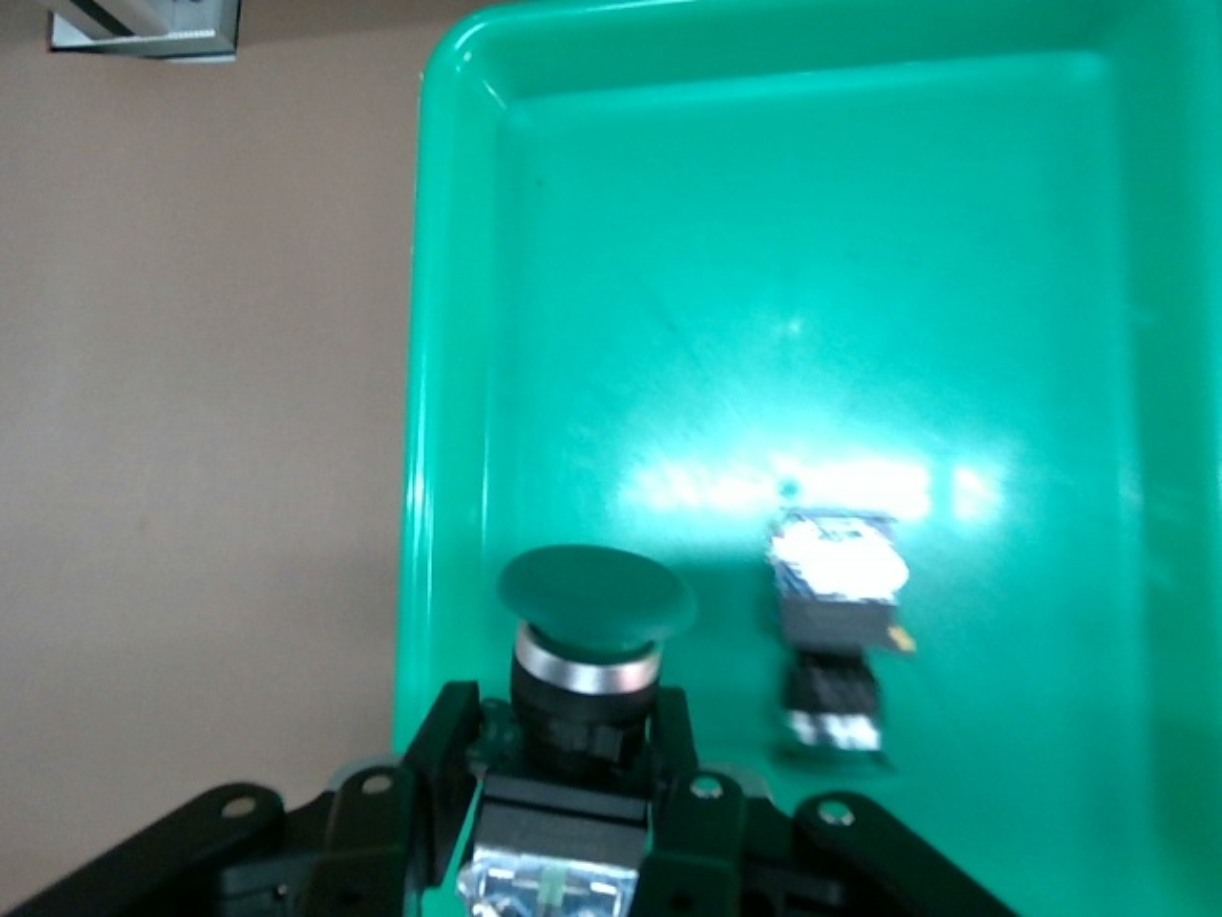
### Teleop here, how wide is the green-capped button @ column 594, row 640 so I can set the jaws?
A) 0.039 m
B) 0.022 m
A

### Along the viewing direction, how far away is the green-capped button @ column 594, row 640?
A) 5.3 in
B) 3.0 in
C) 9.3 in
A

